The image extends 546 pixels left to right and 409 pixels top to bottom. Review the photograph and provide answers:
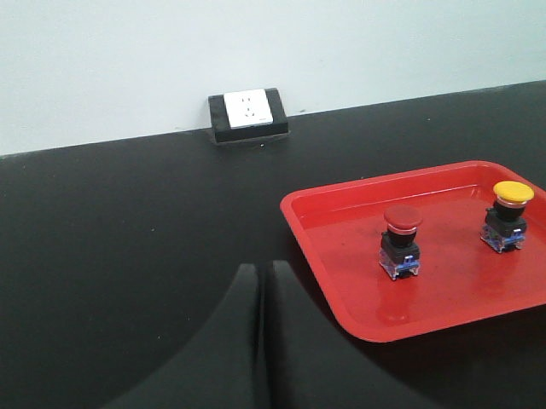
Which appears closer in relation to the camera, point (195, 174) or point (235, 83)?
point (195, 174)

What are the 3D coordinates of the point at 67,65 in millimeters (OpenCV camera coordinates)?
(-362, -223, 784)

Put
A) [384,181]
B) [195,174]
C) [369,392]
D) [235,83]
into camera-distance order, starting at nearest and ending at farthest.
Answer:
[369,392], [384,181], [195,174], [235,83]

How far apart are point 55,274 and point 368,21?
28.81 inches

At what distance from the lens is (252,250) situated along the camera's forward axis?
20.64 inches

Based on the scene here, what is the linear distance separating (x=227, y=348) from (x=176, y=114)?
0.836m

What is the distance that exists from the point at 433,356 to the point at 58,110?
0.764m

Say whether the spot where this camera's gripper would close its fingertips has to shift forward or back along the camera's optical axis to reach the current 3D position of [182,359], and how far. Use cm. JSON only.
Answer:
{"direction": "back", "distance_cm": 5.0}

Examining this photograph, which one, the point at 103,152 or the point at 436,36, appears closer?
the point at 103,152

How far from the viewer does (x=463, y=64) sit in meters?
0.959

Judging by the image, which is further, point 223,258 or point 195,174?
point 195,174

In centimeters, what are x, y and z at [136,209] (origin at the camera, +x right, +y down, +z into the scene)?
(-18.9, 3.5, 63.0)

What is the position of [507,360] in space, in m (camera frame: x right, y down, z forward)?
(0.213, 0.154, 0.372)

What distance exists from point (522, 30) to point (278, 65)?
0.562m

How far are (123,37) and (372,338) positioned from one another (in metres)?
0.680

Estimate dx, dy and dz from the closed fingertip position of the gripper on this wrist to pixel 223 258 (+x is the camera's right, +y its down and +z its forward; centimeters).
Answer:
(-4.9, 5.9, 39.5)

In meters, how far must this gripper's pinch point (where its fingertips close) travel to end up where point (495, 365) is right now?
0.344

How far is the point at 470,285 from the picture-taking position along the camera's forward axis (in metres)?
0.447

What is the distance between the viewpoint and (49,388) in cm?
37.5

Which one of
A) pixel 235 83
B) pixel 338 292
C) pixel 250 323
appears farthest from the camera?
pixel 235 83

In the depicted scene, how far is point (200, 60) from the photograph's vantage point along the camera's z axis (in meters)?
0.831

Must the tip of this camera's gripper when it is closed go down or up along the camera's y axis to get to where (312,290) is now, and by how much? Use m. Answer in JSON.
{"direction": "down", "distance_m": 0.084}

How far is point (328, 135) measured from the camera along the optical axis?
2.703 feet

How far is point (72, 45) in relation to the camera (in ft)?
2.521

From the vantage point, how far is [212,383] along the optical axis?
0.063 meters

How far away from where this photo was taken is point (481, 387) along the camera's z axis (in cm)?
35.3

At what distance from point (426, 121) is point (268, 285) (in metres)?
0.828
